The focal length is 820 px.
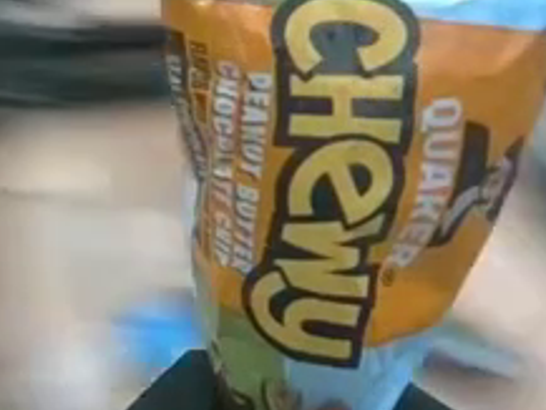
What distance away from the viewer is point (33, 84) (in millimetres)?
538

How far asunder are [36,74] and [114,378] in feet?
0.805

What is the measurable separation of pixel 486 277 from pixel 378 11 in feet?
1.458

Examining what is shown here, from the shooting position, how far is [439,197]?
7.1 centimetres

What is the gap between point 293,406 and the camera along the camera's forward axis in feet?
0.261

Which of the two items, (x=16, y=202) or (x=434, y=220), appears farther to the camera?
(x=16, y=202)

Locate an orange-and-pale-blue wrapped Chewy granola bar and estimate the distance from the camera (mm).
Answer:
[378, 137], 68 mm

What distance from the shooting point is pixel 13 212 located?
1.509 feet

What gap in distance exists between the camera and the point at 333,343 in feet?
0.250

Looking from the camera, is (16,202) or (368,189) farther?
(16,202)

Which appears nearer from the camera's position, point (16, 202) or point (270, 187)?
point (270, 187)

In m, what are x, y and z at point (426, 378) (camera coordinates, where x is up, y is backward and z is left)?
(-0.088, -0.418, -0.076)

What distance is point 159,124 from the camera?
54.6 cm

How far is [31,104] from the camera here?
54.1 centimetres

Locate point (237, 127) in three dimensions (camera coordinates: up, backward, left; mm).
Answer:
(7, -70, 3)

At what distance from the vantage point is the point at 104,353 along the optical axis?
1.287 feet
